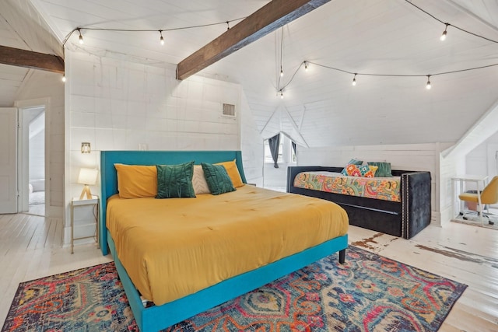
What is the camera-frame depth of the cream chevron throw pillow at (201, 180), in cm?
313.1
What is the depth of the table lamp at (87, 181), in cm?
287.1
